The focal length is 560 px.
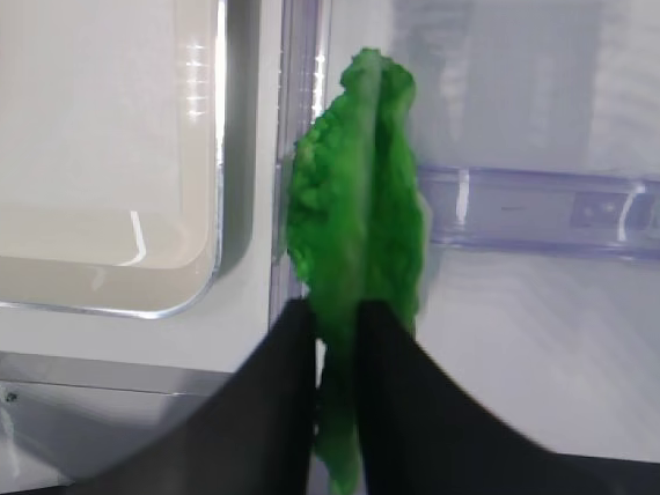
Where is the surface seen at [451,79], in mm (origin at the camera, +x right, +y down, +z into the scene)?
(47, -65, 215)

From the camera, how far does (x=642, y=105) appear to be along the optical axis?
0.215 metres

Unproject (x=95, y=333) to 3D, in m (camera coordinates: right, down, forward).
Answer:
(-0.105, 0.039, 0.260)

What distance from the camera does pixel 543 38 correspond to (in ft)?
0.686

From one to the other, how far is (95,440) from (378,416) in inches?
21.76

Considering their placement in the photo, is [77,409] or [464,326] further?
[77,409]

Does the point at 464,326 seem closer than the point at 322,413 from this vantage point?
No

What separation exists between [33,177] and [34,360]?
1.220ft

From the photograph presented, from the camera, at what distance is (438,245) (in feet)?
0.776

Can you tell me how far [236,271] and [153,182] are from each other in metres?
0.051

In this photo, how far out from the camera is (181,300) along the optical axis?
0.227 m

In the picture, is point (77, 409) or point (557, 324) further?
point (77, 409)

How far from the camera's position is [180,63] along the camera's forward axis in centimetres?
21.8

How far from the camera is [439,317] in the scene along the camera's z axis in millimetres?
248

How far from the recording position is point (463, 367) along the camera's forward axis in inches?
10.04

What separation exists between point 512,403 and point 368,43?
0.169 meters

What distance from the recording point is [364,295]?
120 mm

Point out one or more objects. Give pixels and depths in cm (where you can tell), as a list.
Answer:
- clear holder (549, 211)
- lettuce (360, 261): 11.7 cm
- tray (202, 274): 23.0 cm
